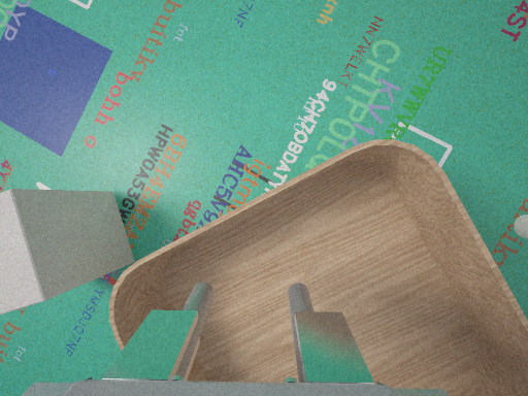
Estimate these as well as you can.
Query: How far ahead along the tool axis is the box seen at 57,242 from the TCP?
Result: 1.3 in.
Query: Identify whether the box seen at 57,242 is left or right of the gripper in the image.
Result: Left.
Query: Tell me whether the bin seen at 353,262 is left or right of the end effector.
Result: Right.
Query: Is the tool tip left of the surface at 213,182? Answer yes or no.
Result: No.
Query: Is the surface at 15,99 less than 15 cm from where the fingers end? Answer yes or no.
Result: No.
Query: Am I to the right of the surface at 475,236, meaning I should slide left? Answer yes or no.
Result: No.
